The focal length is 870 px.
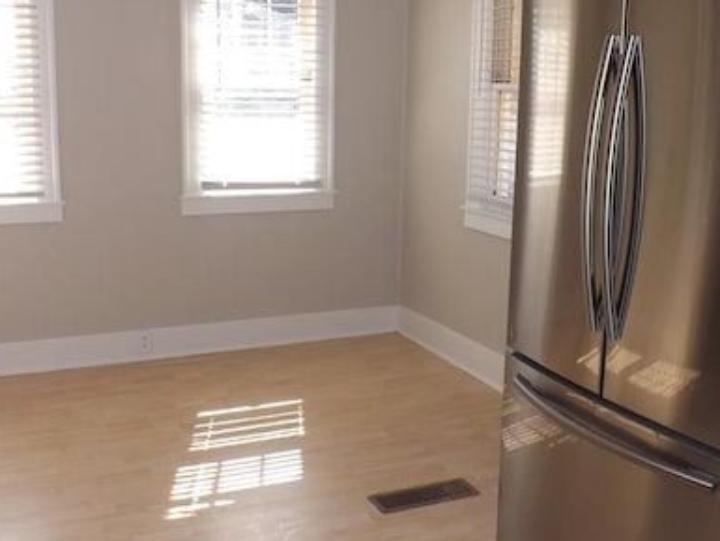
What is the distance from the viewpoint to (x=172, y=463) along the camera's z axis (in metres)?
3.54

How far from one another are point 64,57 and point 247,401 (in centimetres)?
197

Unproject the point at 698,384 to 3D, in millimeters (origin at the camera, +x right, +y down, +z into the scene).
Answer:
(773, 259, 2013)

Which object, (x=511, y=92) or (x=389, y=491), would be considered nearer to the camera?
(x=389, y=491)

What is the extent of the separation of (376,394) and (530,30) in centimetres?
232

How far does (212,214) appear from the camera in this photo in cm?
484

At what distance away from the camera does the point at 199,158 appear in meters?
4.77

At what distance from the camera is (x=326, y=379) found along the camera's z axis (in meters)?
4.57

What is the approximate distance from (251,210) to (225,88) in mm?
693

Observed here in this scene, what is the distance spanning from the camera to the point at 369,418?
4.05 meters

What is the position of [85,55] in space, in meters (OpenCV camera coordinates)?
(-1.41, -1.10, 4.41)

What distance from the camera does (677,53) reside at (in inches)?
78.3

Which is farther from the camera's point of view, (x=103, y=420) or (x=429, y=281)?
(x=429, y=281)

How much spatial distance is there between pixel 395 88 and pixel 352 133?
1.25 ft

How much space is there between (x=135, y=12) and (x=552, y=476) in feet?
10.6

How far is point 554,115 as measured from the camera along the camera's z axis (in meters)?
2.40

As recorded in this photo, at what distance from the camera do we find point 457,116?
4636mm

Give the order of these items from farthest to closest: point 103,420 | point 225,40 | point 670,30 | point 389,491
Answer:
point 225,40 > point 103,420 > point 389,491 > point 670,30

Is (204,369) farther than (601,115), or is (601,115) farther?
(204,369)

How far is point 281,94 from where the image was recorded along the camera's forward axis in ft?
15.9

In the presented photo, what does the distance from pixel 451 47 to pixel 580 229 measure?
8.45 ft

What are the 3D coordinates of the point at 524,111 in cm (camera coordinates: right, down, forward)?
(48, -47, 254)

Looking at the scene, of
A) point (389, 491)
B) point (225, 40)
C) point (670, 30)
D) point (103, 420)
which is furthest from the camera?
point (225, 40)
